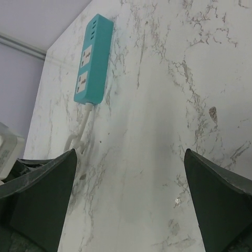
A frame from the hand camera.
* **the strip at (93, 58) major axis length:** 0.15 metres.
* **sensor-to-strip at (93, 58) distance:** 0.34 metres.
